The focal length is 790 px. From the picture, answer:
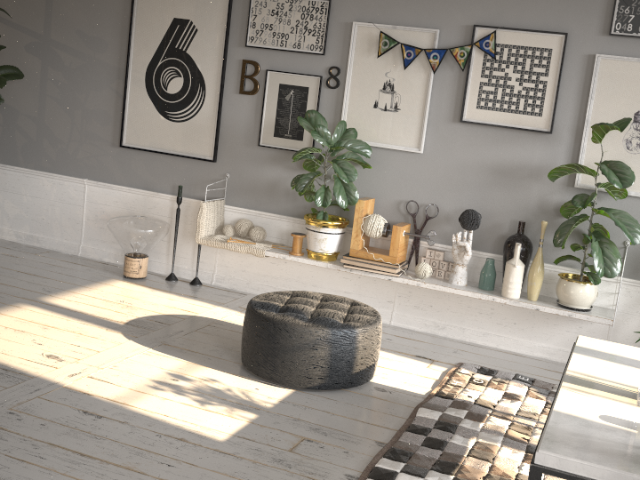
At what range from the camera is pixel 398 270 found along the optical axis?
16.2 ft

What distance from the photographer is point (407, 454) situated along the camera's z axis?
10.8 feet

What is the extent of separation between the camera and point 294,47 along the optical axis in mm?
5297

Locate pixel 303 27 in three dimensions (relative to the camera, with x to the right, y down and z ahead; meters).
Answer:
(-0.11, -1.43, 5.26)

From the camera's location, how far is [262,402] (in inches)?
147

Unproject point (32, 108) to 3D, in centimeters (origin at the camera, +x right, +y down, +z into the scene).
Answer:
(-223, -102, 624)

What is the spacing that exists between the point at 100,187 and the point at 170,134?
742 mm

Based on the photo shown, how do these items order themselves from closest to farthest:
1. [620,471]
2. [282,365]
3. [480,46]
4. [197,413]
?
1. [620,471]
2. [197,413]
3. [282,365]
4. [480,46]

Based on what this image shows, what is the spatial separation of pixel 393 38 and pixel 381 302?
174 cm

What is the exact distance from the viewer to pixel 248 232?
5.51 m

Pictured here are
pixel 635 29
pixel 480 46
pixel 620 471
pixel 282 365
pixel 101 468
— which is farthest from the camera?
pixel 480 46

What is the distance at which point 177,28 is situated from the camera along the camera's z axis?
5631 millimetres

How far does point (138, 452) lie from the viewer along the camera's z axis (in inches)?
122

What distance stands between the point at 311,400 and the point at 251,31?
109 inches

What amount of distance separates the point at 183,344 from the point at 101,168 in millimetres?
2186

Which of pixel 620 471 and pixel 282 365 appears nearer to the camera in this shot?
pixel 620 471

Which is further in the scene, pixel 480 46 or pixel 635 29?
pixel 480 46

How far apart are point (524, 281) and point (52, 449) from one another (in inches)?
114

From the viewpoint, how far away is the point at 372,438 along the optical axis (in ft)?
11.3

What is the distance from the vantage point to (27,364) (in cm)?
387

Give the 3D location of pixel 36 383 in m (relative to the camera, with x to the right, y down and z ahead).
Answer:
(-1.27, 0.65, 3.66)

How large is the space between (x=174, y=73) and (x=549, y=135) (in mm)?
2687
